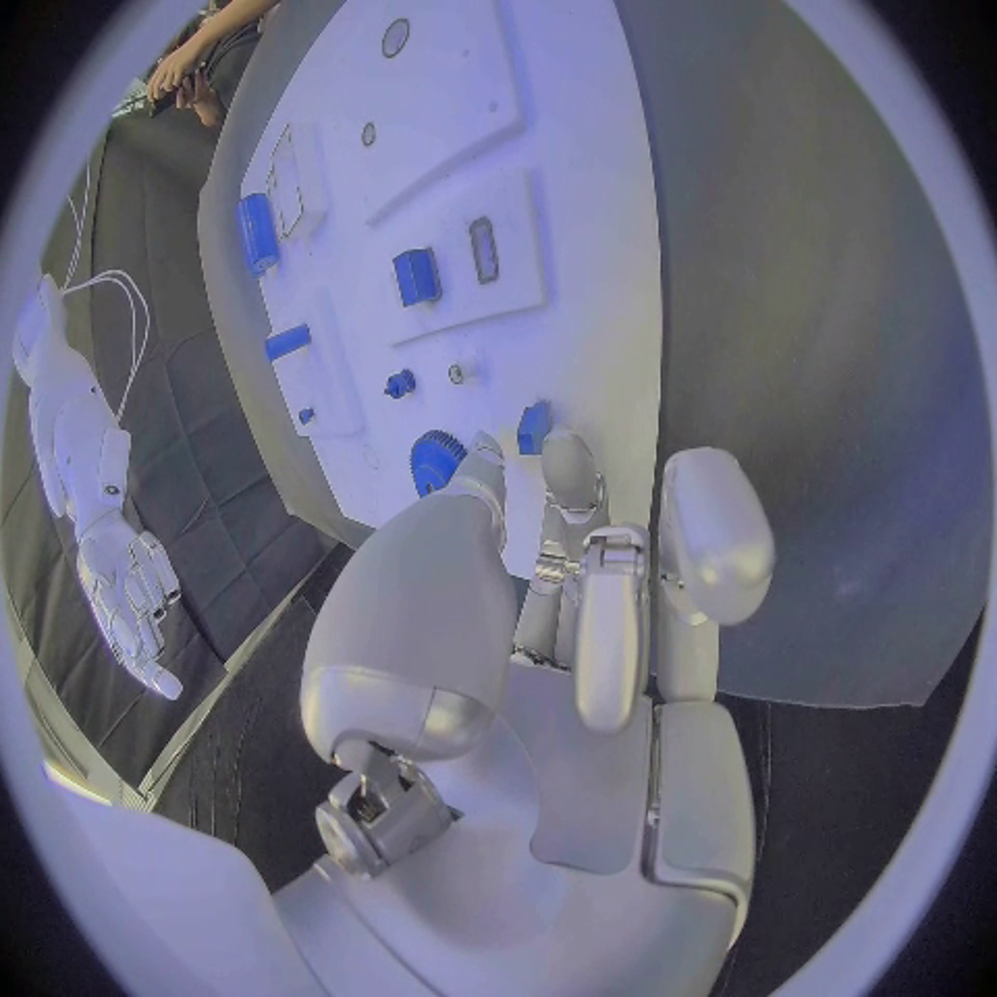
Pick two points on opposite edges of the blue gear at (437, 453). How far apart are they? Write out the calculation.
Physical size ≈ 4.2 cm
Opposite edges: (415, 487), (450, 435)
Apparent size = √((450 - 415)² + (487 - 435)²) = 63 px
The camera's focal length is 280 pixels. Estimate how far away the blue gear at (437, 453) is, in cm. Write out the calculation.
Depth = focal length · physical size / apparent size = 280 · 4.2 / 63 = 18.7 cm
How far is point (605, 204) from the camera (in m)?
0.085
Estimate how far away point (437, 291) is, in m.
0.128
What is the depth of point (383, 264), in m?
0.141
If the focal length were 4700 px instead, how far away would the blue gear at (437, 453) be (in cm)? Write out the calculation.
Depth = focal length · physical size / apparent size = 4700 · 4.2 / 63 = 313.3 cm
